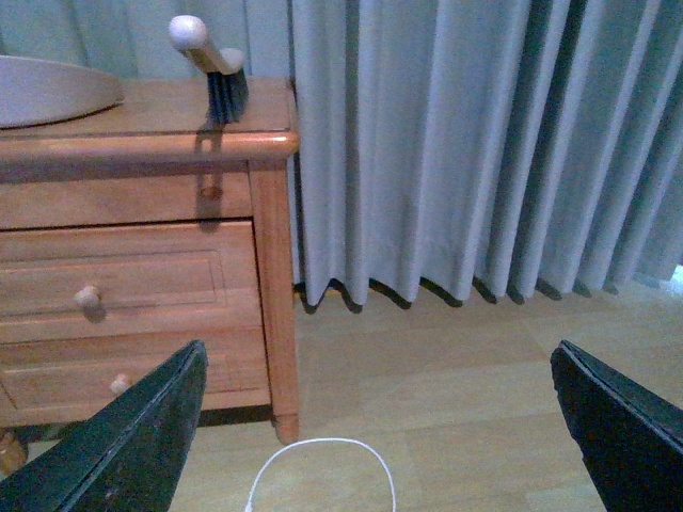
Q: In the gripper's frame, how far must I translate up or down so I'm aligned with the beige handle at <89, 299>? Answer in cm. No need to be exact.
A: It's 19 centimetres down.
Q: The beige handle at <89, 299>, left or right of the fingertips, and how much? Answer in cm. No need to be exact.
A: Something like 28 centimetres to the left.
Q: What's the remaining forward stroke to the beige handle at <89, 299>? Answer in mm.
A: It's 293 millimetres.
